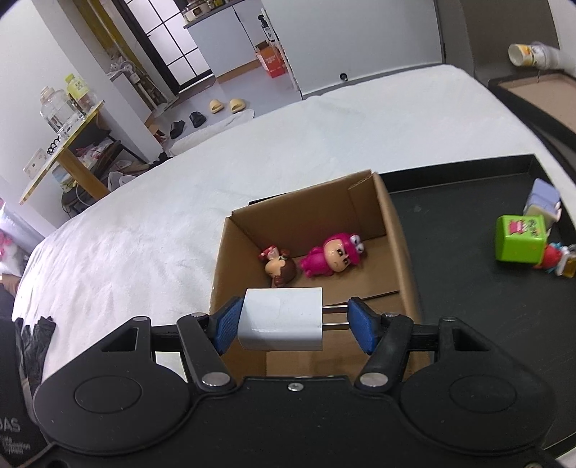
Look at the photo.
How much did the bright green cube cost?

The photo can't tell me what the green cube cost.

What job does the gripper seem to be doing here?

It seems to be moving small objects into or out of a cardboard box on the table.

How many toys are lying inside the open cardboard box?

Two toys.

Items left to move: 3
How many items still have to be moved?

There are 3 items left to move.

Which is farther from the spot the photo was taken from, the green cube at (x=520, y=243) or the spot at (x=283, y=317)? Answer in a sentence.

Measured from the camera, the farther of the green cube at (x=520, y=243) and the spot at (x=283, y=317) is the green cube.

